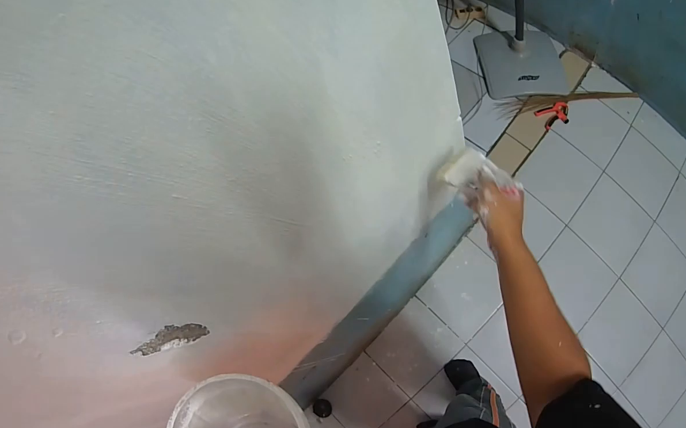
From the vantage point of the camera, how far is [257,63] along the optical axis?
239 mm

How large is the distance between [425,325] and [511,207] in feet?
3.05

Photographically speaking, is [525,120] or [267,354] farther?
[525,120]

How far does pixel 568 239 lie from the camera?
3.572ft

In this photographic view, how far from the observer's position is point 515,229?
0.40 metres

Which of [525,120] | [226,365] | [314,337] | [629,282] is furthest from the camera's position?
[525,120]

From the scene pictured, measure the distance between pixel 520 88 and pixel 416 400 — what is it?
1307 millimetres

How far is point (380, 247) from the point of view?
2.185 ft

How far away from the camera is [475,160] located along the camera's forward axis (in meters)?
0.51

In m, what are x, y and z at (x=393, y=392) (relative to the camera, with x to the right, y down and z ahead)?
(0.195, 0.658, 1.192)

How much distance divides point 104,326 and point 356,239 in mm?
394

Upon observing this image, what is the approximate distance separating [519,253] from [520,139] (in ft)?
3.52

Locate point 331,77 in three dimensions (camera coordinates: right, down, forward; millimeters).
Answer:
(-9, -123, 303)

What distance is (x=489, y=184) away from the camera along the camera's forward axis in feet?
1.38

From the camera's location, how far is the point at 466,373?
1112 millimetres

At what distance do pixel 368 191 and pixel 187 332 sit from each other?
0.994ft

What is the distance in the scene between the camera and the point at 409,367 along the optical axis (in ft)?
4.00

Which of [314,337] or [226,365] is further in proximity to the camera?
[314,337]

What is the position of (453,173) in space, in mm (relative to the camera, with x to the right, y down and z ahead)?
(169, -65, 525)

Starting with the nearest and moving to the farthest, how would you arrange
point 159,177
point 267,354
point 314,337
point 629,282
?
point 159,177 → point 267,354 → point 314,337 → point 629,282

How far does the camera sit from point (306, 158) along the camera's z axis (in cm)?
35.4

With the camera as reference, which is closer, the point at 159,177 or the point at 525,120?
the point at 159,177

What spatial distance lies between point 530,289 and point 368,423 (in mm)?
1102
